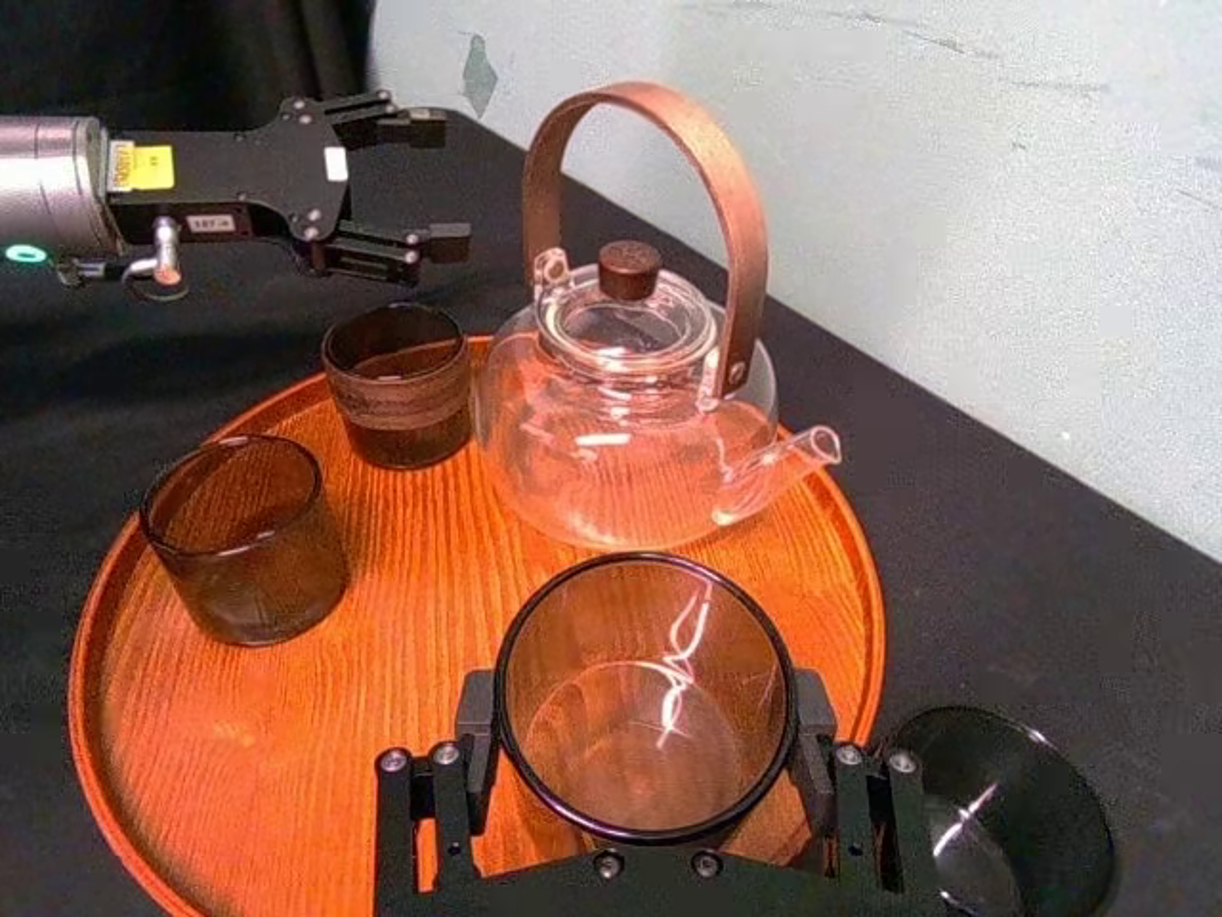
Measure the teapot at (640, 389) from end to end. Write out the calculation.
Real span ≈ 18.4 cm
Edges: (549, 114), (691, 540)
Span in pixels = √((691 − 549)² + (540 − 114)²) = 449 px
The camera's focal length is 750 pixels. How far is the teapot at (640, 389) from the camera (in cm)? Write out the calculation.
Distance = focal length × real span ÷ span in pixels = 750 × 18.4 ÷ 449 = 30.7 cm
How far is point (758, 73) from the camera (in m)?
0.473
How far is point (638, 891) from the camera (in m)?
0.120
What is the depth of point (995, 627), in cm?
32.6
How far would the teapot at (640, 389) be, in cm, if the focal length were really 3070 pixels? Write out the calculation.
Distance = focal length × real span ÷ span in pixels = 3070 × 18.4 ÷ 449 = 125.8 cm
